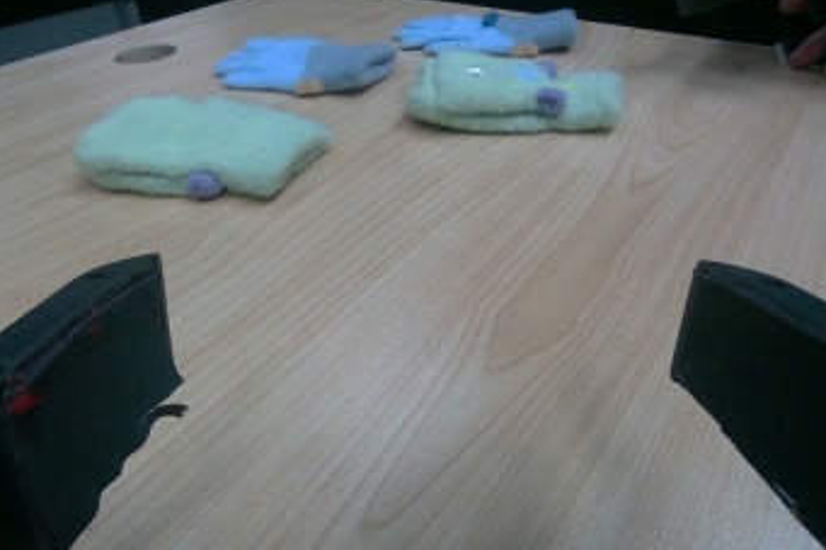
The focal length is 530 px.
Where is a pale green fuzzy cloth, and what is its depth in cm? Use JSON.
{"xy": [170, 136], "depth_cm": 25.6}
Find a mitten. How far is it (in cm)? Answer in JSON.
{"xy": [311, 66], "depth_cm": 35.0}
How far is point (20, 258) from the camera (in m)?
0.218
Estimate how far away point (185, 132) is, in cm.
25.9
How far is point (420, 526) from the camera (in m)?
0.125
